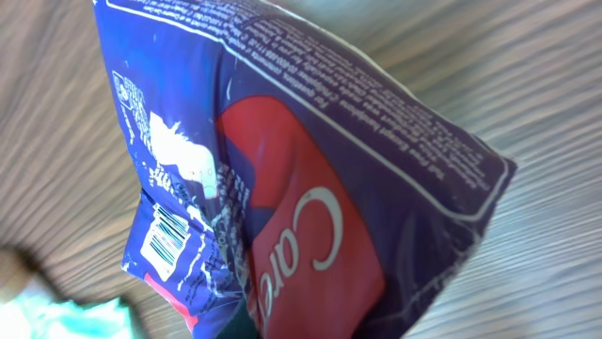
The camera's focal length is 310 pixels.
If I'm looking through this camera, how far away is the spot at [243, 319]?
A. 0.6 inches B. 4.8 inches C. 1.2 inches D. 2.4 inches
D. 2.4 inches
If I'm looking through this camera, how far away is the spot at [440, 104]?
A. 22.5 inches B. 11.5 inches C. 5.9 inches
C. 5.9 inches
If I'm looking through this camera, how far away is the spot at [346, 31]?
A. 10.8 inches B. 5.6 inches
B. 5.6 inches
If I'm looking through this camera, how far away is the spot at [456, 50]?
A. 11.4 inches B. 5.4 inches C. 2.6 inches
B. 5.4 inches
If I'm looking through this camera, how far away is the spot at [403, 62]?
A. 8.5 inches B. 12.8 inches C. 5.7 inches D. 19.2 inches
C. 5.7 inches
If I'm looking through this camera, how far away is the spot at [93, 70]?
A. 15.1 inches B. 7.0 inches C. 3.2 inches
B. 7.0 inches
